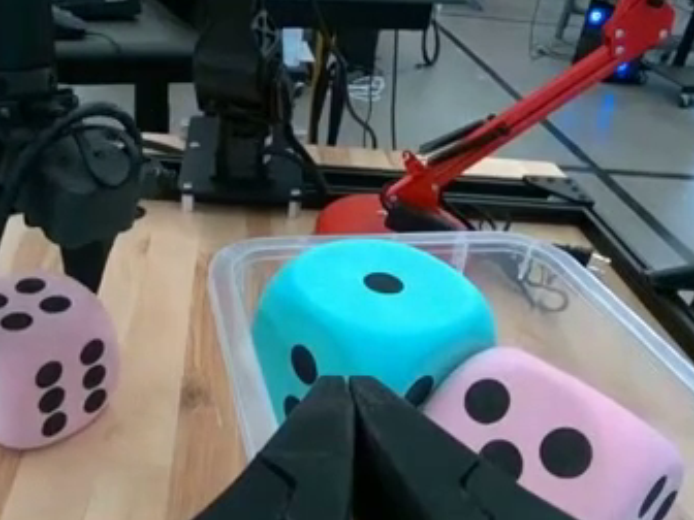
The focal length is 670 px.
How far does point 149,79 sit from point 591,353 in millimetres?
772

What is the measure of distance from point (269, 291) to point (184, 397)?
0.599 ft

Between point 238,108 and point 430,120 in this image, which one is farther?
point 430,120

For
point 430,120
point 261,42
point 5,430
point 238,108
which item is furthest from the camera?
point 430,120

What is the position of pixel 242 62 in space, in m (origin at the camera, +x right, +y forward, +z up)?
(-0.094, 0.603, 0.176)

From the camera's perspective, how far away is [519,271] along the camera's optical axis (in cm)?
37.2

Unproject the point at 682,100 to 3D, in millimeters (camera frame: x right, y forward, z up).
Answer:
(2113, 4509, 1010)

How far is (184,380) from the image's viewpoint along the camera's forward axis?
450 millimetres

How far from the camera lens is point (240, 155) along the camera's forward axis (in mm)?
671

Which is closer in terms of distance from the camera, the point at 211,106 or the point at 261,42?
the point at 261,42

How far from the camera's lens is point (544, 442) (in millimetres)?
236

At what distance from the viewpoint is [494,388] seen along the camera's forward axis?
0.829 feet

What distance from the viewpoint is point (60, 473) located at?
366mm

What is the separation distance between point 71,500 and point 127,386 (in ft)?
0.316

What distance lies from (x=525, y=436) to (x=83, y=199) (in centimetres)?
21.3

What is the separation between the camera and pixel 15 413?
0.352 meters

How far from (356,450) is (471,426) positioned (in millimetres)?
175

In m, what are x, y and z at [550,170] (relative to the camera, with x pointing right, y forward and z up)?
(0.242, 0.838, 0.107)

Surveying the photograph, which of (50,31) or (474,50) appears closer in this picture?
(50,31)

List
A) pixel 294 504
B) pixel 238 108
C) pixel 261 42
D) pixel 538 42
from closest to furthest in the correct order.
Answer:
1. pixel 294 504
2. pixel 261 42
3. pixel 238 108
4. pixel 538 42

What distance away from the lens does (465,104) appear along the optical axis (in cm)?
362.0

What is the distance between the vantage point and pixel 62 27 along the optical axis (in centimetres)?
87.2

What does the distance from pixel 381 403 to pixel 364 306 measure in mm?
174
